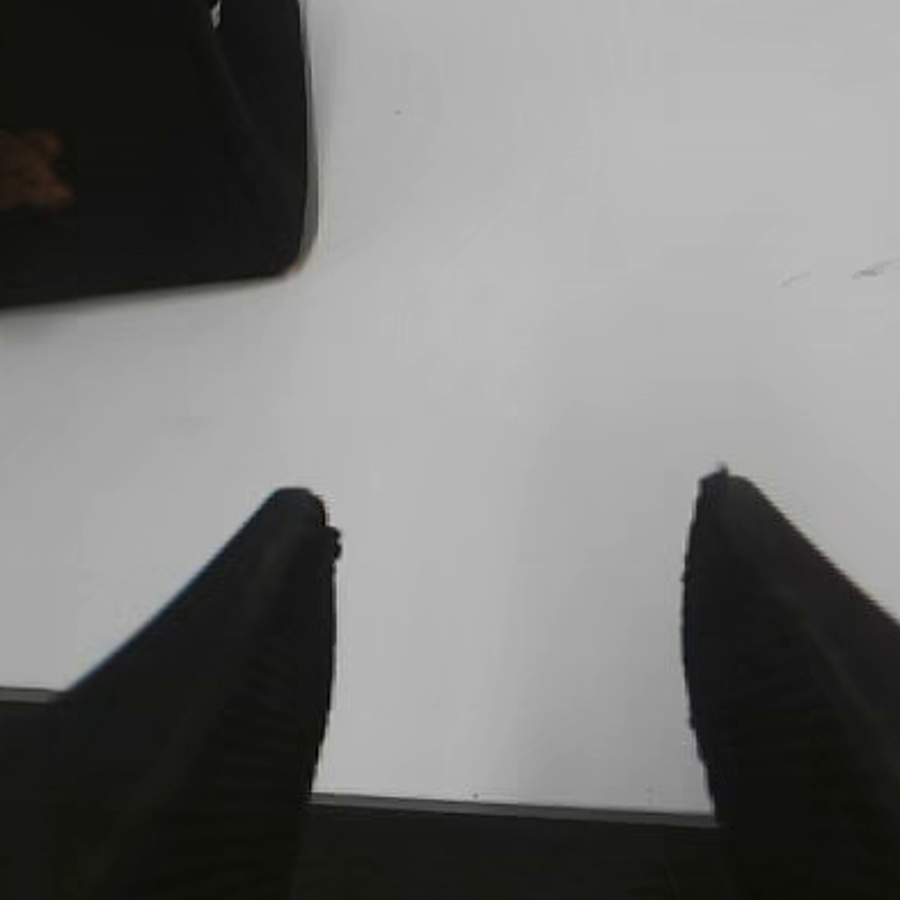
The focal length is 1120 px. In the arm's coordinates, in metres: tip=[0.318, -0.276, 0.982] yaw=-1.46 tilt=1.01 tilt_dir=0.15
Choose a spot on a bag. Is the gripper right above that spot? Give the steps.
Bag: at (129, 1)
Going straight down, the gripper lands at: (553, 877)
Offset right in the picture ≈ -0.109 m
Offset up in the picture ≈ 0.209 m
Picture right, in the arm's axes = (cos(yaw), sin(yaw)) = (cos(-1.46), sin(-1.46)) = (0.111, -0.994)
Picture up, in the arm's axes = (-sin(yaw), cos(yaw)) = (0.994, 0.111)
Move = offset right * picture right + offset up * picture up = -0.109 * (0.111, -0.994) + 0.209 * (0.994, 0.111) = (0.196, 0.132) m
Target = tip + move = (0.318, -0.276) + (0.196, 0.132) = (0.514, -0.144) m
Length of the move = sqrt(0.196^2 + 0.132^2) = 0.236 m
Lined up (within 0.02 m)? 0.236 >= 0.02, so no
